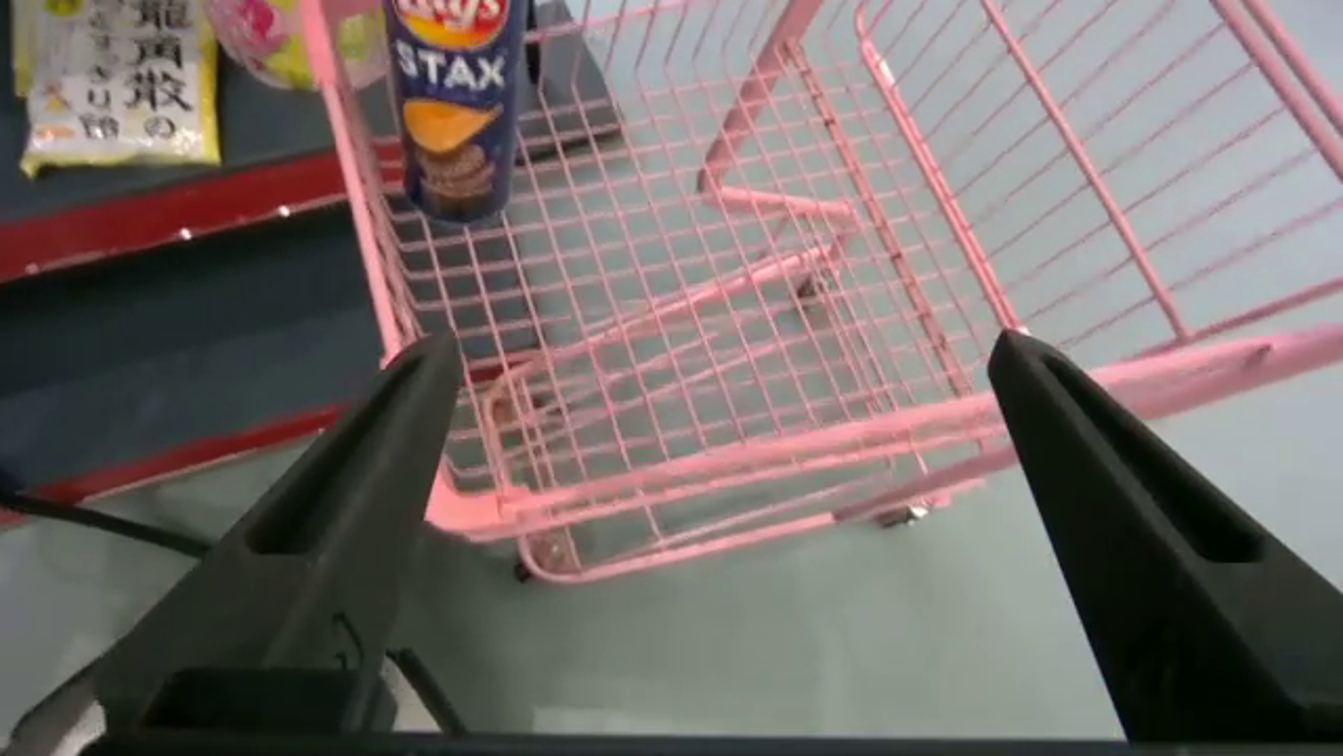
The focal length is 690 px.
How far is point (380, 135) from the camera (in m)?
0.56
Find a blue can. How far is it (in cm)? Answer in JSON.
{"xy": [456, 106], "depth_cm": 34.1}
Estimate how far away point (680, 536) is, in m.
0.96
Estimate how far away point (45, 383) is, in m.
0.87
